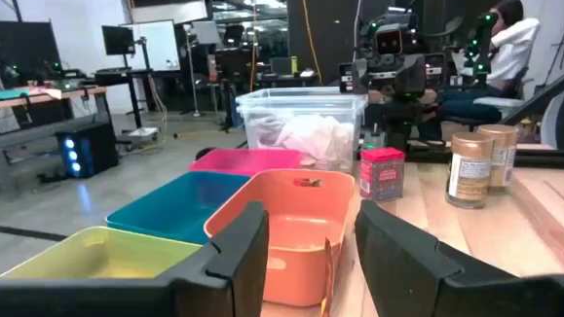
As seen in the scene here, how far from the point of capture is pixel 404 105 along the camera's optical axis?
560mm

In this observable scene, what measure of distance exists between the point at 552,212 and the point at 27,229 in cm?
261.6

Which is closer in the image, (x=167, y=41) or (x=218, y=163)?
(x=218, y=163)

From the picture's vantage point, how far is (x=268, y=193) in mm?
471

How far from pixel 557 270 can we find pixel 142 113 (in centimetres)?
474.8

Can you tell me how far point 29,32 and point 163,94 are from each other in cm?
155.1

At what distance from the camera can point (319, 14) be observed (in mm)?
3194

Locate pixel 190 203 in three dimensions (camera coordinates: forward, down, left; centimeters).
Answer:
(50.8, 7.3, 14.8)

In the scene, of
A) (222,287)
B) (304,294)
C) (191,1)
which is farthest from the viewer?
(191,1)

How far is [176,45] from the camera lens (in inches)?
143.30

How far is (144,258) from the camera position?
1.180 feet

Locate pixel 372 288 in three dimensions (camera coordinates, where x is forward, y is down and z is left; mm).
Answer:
(89, 37, -26)

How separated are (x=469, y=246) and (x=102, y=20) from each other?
4.92 meters

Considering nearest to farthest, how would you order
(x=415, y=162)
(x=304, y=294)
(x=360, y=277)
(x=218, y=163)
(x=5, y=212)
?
(x=304, y=294)
(x=360, y=277)
(x=415, y=162)
(x=218, y=163)
(x=5, y=212)

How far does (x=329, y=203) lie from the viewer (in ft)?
1.44

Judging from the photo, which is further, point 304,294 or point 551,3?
point 551,3

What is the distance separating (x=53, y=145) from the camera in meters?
3.39

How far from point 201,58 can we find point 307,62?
1.27 meters

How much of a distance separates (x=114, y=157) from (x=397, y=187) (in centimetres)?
333.3

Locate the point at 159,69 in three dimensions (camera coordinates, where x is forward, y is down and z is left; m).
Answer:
(3.743, -1.059, 1.459)

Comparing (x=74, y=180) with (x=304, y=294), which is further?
(x=74, y=180)

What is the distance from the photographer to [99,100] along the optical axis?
3211 mm

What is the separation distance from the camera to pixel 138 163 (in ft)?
10.00
